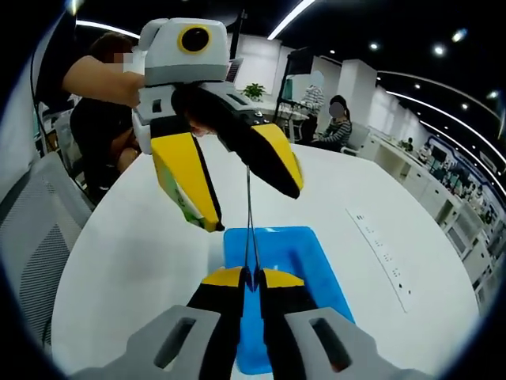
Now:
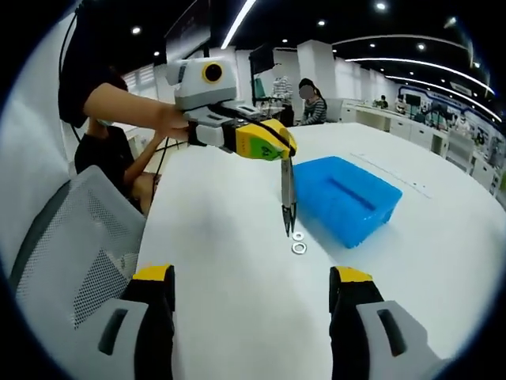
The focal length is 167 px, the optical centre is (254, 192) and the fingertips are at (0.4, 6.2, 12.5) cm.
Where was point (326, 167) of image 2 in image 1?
[290, 238]
